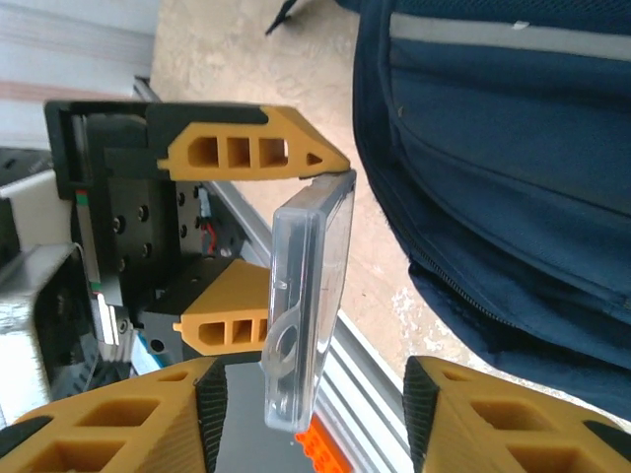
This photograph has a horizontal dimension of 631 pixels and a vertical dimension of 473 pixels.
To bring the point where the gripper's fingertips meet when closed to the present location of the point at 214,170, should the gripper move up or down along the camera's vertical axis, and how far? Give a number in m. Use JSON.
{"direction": "up", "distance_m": 0.058}

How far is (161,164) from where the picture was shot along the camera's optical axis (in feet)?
0.42

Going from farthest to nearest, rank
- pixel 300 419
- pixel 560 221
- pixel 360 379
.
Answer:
pixel 360 379 > pixel 560 221 > pixel 300 419

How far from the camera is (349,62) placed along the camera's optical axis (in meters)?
0.30

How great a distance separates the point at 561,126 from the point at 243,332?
137 mm

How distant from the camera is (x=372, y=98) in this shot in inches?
8.40

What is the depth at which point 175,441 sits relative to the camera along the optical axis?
0.06 metres

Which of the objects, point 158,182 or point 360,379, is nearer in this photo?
point 158,182

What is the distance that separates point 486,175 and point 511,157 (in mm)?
12

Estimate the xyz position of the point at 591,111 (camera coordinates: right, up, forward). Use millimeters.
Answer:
(85, 39, 119)

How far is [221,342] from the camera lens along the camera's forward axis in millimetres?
153

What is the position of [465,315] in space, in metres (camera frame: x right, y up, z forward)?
(0.071, -0.038, 0.184)

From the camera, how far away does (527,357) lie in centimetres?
16.3

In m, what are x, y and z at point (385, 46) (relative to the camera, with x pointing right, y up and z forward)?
(0.031, 0.087, 0.177)

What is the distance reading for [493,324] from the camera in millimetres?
174

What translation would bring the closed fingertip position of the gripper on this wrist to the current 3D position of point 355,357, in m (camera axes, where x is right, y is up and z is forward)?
(0.032, -0.070, 0.242)

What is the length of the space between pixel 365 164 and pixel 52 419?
0.615ft

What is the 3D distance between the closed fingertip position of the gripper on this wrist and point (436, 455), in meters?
0.03

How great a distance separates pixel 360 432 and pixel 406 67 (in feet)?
0.99

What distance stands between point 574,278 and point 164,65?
1.989 ft

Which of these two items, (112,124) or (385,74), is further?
(385,74)

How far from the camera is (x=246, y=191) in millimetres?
441

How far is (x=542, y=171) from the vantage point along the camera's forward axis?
13.1 cm

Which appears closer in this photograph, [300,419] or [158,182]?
[300,419]

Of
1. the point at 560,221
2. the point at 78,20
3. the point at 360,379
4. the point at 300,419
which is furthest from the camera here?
the point at 78,20

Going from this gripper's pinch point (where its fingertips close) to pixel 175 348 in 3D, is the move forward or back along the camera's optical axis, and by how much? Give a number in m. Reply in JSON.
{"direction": "forward", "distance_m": 0.057}

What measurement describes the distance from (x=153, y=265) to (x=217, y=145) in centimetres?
5.8
